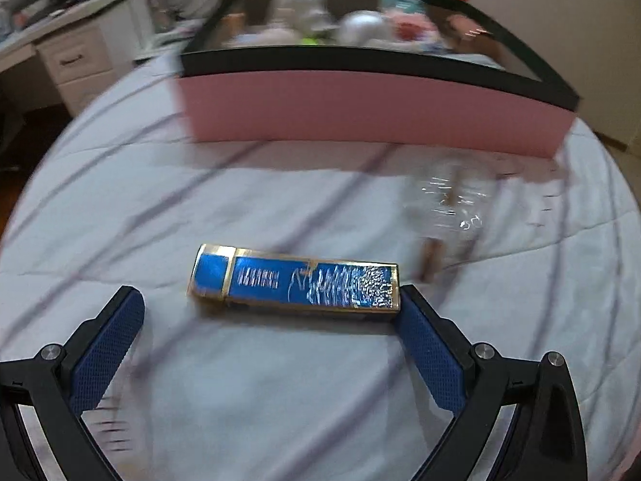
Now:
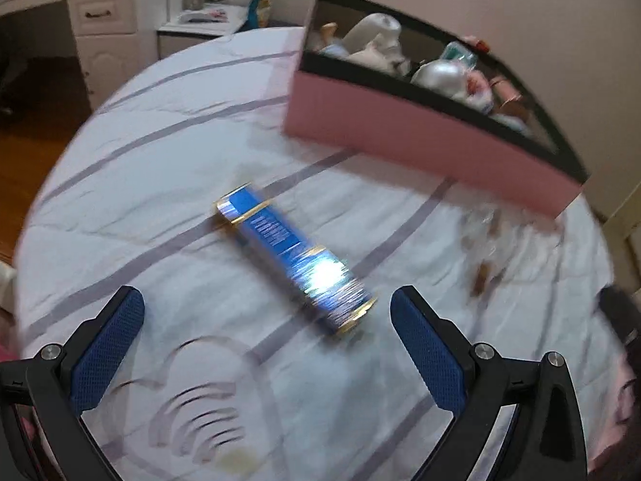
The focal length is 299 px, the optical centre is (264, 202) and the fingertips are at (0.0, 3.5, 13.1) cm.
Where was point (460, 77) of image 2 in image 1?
[385, 23]
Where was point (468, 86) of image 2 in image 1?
[400, 31]
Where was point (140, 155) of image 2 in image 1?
[62, 197]
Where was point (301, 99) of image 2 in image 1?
[192, 104]
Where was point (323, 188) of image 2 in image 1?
[217, 192]
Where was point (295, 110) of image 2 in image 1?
[193, 115]
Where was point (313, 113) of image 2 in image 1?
[212, 113]
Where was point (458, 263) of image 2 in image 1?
[401, 246]
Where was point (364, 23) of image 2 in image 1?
[273, 1]
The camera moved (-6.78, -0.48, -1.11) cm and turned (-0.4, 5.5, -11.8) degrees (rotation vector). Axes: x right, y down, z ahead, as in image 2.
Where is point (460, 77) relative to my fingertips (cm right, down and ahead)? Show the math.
In image 1: (385, 23)
Lens distortion: too large to triangulate
Estimated depth: about 17.6 cm
Right of the camera: about 15.0 cm
Down from the camera: about -9.5 cm
Offset = (right, down, depth) - fingertips = (15.0, -9.5, 17.6) - (0.0, 3.5, 13.1) = (15.0, -13.0, 4.5) cm
Would the fingertips close on that exact spot? no
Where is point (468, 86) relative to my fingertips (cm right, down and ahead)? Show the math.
In image 1: (400, 31)
Lens distortion: too large to triangulate
Estimated depth: about 20.2 cm
Right of the camera: about 18.0 cm
Down from the camera: about -10.2 cm
Offset = (right, down, depth) - fingertips = (18.0, -10.2, 20.2) - (0.0, 3.5, 13.1) = (18.0, -13.7, 7.1) cm
Would the fingertips close on that exact spot? no
